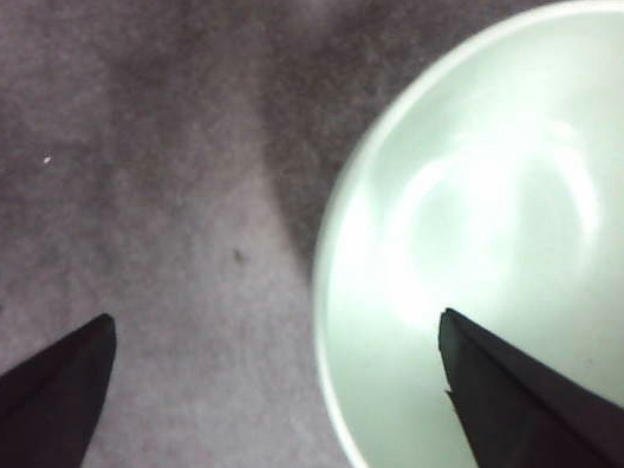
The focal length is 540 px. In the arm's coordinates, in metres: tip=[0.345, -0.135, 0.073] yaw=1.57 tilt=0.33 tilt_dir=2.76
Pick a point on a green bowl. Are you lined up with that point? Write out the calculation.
Green bowl: at (489, 200)
Spot straight below the gripper: (263, 282)
Error right in the picture ≈ 0.072 m
Error up in the picture ≈ 0.025 m
Picture right, in the arm's axes = (cos(yaw), sin(yaw)) = (cos(1.57), sin(1.57)) = (0.001, 1.000)
Picture up, in the arm's axes = (-sin(yaw), cos(yaw)) = (-1.000, 0.001)
Move = error right * picture right + error up * picture up = 0.072 * (0.001, 1.000) + 0.025 * (-1.000, 0.001) = (-0.025, 0.072) m
New position = tip + move = (0.345, -0.135) + (-0.025, 0.072) = (0.320, -0.063) m
Length of the move = sqrt((-0.025)^2 + 0.072^2) = 0.076 m
Lined up (within 0.02 m)? 0.076 >= 0.02, so no
